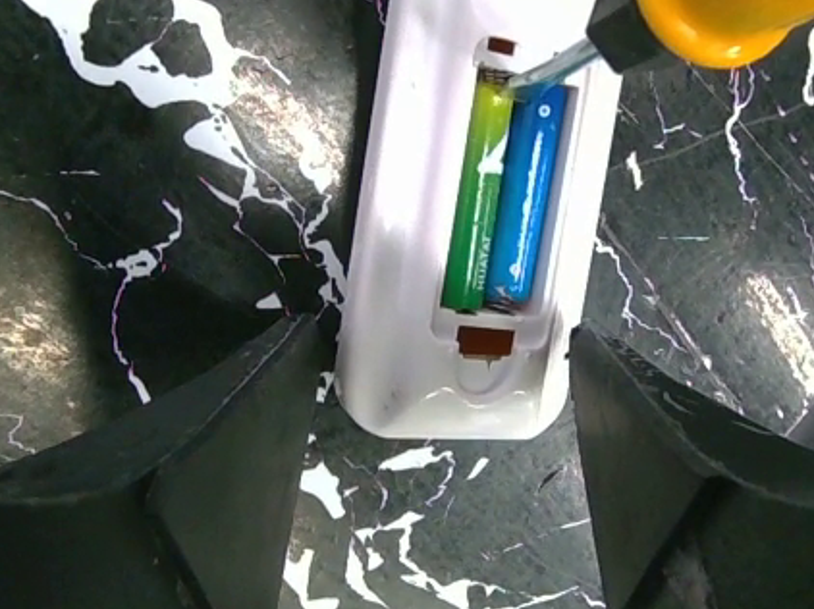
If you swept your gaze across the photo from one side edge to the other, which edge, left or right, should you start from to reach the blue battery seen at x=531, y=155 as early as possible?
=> right
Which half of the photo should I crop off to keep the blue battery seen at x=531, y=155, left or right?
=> left
